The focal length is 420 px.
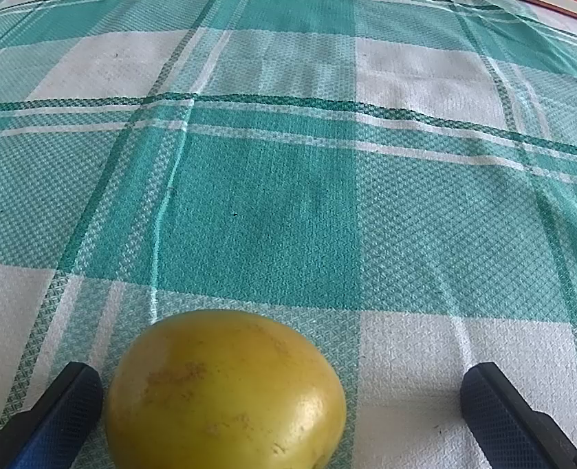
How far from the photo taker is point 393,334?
11.8 centimetres

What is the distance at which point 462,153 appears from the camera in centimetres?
16.8

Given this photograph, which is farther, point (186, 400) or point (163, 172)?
point (163, 172)

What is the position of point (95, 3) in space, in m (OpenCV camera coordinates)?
(-0.155, -0.188, 0.280)

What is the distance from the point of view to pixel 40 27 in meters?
0.260

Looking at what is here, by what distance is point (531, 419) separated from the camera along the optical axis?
74 mm

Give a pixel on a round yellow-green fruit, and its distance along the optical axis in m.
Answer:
[224, 424], 0.067 m

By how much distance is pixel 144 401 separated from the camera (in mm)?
72

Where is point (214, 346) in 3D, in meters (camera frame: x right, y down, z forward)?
(-0.014, 0.021, 0.077)

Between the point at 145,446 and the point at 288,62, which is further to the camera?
the point at 288,62

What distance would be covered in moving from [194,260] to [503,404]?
0.099 metres

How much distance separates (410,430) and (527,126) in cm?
15.9

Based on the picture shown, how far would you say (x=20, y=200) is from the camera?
150 mm

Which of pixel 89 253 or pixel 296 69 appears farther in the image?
pixel 296 69

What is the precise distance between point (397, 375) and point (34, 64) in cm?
26.7

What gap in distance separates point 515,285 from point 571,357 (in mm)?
32

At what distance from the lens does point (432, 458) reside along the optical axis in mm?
96

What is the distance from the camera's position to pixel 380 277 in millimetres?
131
